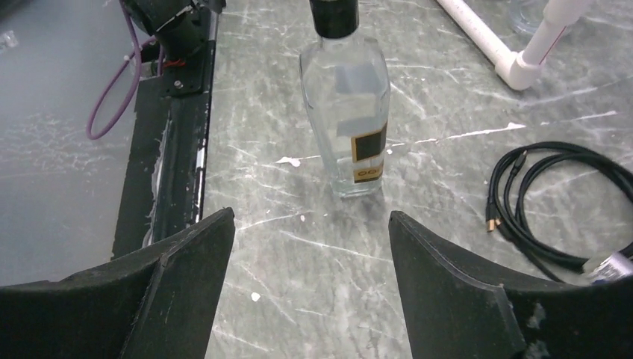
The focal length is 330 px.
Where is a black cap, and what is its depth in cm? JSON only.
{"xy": [328, 20], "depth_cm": 19.8}
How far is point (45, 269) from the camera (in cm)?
42.4
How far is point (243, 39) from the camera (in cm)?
55.6
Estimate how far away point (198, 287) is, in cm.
10.9
